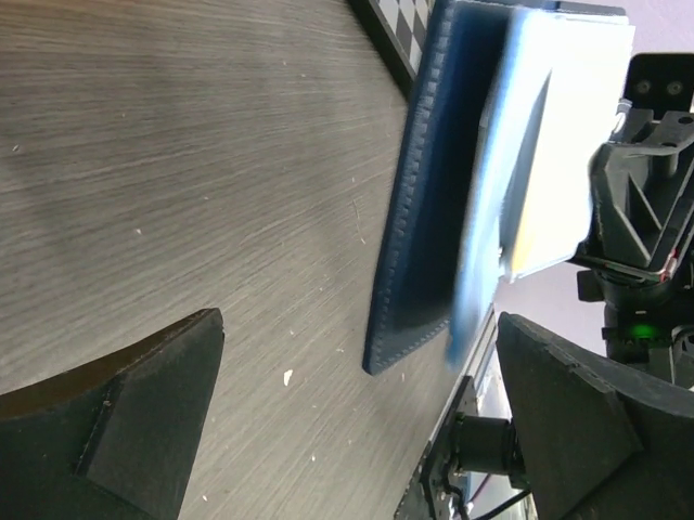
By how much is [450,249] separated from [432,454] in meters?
0.419

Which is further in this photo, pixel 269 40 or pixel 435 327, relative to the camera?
pixel 269 40

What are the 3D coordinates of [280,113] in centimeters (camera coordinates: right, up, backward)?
(-4.2, 9.4, -30.1)

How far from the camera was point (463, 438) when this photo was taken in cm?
52.8

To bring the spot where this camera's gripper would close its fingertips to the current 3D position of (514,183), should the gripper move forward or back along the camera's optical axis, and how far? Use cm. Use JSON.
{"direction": "forward", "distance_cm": 2.3}

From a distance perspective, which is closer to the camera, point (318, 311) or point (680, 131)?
point (680, 131)

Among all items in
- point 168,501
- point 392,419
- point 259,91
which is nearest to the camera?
point 168,501

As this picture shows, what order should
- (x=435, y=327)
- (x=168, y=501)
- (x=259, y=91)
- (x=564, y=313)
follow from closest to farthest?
(x=168, y=501)
(x=435, y=327)
(x=259, y=91)
(x=564, y=313)

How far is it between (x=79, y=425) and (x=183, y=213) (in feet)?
0.535

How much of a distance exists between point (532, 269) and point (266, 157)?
0.171 metres

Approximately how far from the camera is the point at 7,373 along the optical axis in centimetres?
15.8

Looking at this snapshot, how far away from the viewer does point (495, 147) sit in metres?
0.106

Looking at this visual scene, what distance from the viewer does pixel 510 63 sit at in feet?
0.324

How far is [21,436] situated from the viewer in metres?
0.064

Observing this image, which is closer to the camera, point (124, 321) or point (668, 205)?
point (124, 321)

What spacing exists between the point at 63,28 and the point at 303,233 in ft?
0.559

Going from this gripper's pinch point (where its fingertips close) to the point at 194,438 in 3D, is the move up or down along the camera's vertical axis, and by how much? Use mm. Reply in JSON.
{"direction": "down", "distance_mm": 29}

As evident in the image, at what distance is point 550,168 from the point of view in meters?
0.176

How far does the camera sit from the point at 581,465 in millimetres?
89

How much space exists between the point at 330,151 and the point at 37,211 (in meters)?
0.219

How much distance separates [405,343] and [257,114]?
0.637 feet

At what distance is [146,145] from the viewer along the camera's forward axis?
212 millimetres

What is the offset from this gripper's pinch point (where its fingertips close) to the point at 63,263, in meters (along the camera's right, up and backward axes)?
(-0.108, 0.017, -0.028)

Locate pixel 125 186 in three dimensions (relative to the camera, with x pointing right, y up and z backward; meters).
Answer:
(-0.094, 0.031, -0.201)

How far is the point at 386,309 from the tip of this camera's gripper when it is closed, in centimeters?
2.5

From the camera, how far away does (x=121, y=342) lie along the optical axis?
19.5cm

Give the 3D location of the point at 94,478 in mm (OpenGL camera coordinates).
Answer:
(-43, -37, -81)
